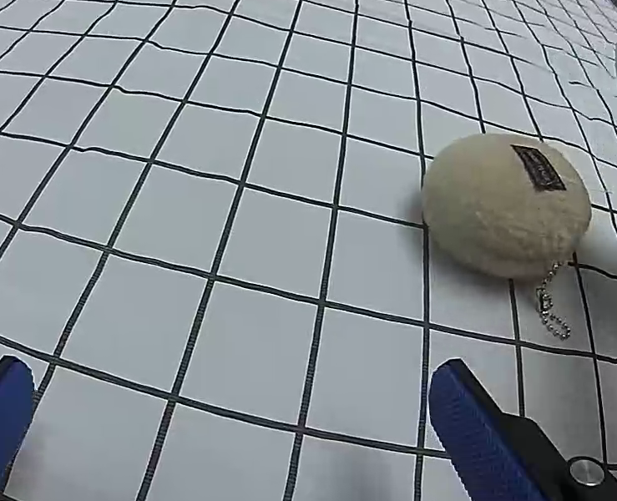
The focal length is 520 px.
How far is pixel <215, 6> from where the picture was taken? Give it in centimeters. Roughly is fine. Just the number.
30
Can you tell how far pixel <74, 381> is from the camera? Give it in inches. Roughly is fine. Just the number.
5
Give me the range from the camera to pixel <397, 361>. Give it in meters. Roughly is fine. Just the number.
0.17
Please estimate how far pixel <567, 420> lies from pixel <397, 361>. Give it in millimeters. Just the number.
71
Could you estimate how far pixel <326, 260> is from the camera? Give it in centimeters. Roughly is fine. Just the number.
19
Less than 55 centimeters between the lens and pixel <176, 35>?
yes
